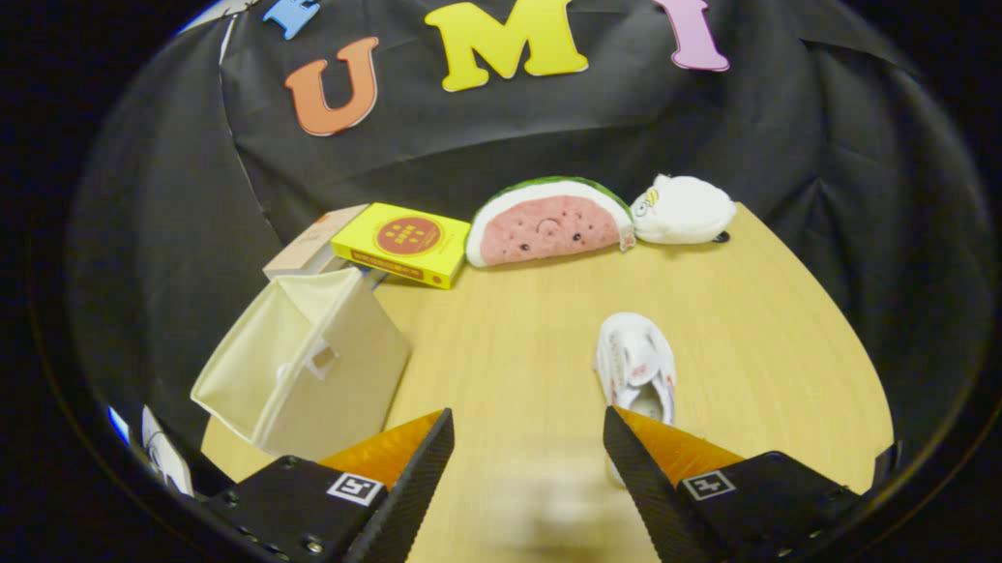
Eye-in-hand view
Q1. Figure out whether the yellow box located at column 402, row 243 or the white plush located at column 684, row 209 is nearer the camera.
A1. the white plush

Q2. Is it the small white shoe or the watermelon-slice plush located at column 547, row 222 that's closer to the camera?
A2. the small white shoe

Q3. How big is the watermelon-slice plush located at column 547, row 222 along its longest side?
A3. 10.7 inches

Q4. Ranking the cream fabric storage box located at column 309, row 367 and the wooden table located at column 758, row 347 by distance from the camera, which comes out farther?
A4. the wooden table

